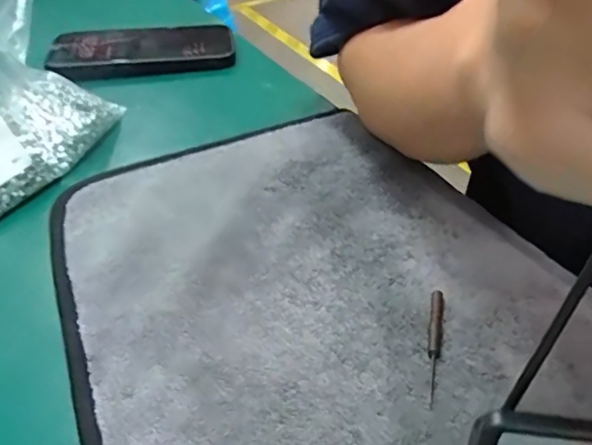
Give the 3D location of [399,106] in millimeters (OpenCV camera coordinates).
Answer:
(50, -56, 280)

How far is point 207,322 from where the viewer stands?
0.257 m

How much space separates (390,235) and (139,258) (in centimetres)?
12.9

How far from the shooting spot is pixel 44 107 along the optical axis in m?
0.363

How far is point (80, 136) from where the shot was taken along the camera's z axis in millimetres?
360

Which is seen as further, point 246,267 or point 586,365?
point 246,267

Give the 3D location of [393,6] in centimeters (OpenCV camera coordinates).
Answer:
(4.9, -10.8, 29.0)

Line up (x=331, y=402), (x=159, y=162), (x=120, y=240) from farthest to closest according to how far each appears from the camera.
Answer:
(x=159, y=162) → (x=120, y=240) → (x=331, y=402)

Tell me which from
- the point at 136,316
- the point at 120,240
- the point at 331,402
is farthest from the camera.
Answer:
the point at 120,240

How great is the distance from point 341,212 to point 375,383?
0.361ft

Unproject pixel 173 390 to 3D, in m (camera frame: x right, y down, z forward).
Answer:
(-0.049, 0.067, 0.231)

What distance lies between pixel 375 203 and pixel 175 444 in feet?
0.550

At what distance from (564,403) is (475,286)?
0.065 metres

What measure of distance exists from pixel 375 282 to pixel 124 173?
0.543ft

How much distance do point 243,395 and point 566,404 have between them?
125 mm

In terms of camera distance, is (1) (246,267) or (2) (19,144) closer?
(1) (246,267)

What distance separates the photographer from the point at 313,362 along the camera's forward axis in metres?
0.240

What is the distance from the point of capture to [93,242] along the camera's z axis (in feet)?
0.983

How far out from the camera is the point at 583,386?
0.739ft

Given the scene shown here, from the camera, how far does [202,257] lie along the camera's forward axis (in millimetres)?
287

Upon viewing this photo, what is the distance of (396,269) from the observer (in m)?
0.281

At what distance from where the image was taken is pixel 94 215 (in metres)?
0.316
